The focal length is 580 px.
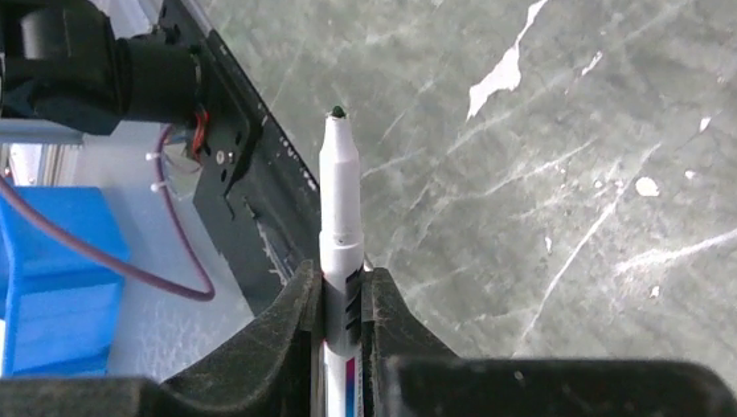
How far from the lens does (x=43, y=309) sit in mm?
579

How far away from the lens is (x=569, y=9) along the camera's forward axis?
229 millimetres

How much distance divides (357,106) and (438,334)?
135 mm

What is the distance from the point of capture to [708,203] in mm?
192

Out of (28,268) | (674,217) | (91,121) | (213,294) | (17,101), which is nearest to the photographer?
(674,217)

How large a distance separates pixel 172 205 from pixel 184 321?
0.343ft

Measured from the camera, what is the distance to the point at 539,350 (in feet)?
0.802

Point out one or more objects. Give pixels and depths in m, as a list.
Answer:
- pen (338, 176): 0.130 m

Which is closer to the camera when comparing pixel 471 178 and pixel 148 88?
pixel 471 178

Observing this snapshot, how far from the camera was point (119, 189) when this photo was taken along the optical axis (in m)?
0.634

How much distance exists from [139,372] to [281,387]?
60.0 cm

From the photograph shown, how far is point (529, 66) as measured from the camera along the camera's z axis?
0.244 m

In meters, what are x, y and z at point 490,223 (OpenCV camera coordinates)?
(0.056, 0.007, 0.262)

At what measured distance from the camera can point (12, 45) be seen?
0.353 metres

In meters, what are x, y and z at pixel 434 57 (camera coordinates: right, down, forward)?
(0.033, -0.075, 0.284)

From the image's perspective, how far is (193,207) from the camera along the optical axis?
1.607ft

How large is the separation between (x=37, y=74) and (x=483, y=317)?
0.300 metres

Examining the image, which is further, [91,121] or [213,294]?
[213,294]
